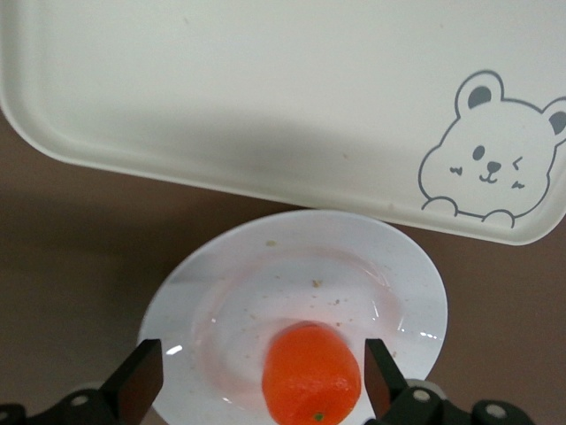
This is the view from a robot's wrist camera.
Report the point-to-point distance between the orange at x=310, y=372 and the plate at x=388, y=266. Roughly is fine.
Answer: 3 inches
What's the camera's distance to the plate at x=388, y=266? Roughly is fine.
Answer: 9 inches
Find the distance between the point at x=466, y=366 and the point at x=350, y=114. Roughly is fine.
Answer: 10 inches
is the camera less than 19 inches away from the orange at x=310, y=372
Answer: Yep
